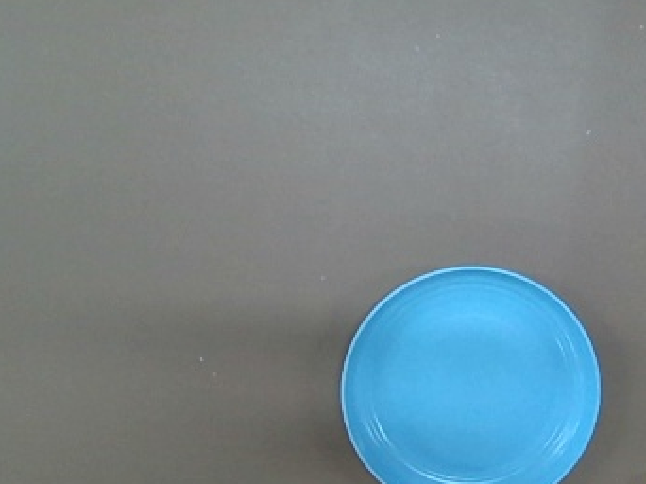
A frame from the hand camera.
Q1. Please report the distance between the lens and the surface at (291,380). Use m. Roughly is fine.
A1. 0.58 meters, roughly.

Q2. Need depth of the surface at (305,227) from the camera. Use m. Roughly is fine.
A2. Estimated at 0.57 meters.

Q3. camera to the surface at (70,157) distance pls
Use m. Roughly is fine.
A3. I'd estimate 0.59 meters.

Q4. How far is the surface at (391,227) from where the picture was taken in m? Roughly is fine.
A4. Looks like 0.56 meters.

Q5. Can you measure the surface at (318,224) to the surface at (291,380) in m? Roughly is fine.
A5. Looks like 0.13 meters.

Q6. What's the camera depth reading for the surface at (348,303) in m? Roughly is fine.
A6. 0.57 meters.

